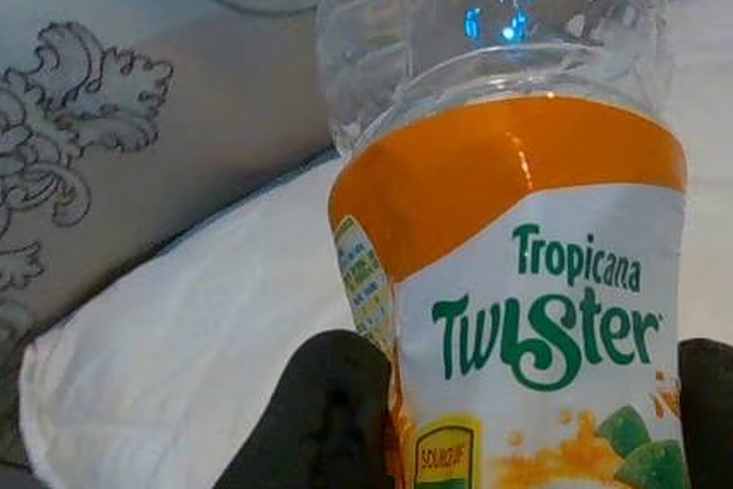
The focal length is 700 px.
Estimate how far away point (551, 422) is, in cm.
7.0
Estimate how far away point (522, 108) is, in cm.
7.9
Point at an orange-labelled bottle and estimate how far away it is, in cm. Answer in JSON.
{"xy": [543, 414], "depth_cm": 7.0}
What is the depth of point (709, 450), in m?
0.077
